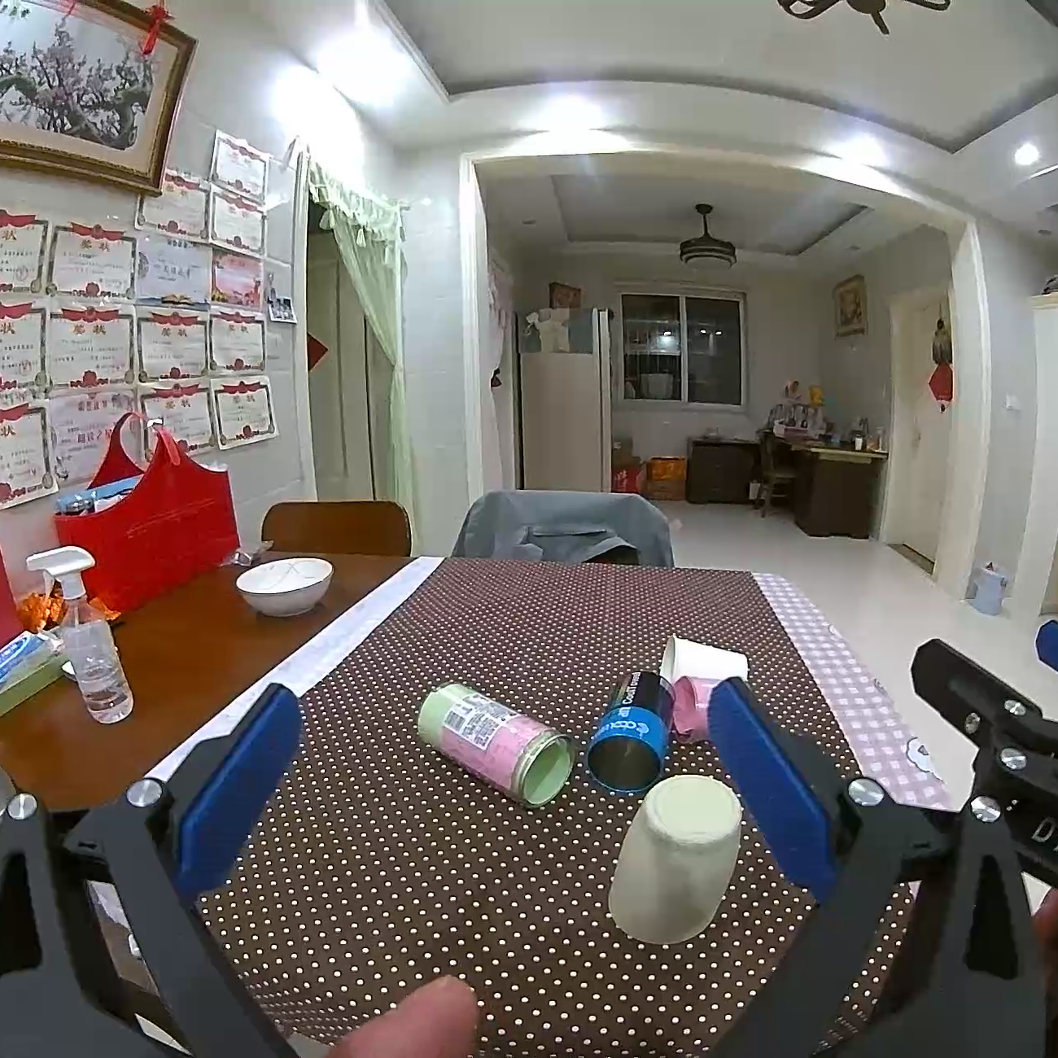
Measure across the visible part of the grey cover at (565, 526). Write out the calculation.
True span ≈ 49.1 cm
Edges: (463, 523), (669, 531)
Span in the image = √((669 - 463)² + (531 - 523)²) = 206 px
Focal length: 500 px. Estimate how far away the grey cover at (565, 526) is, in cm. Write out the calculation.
Depth = focal length · true span / span in the image = 500 · 49.1 / 206 = 119.2 cm
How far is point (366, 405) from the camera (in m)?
2.452
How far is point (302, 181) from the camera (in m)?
1.368
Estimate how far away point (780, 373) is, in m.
4.339
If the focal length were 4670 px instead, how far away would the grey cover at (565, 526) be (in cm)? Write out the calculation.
Depth = focal length · true span / span in the image = 4670 · 49.1 / 206 = 1113.1 cm
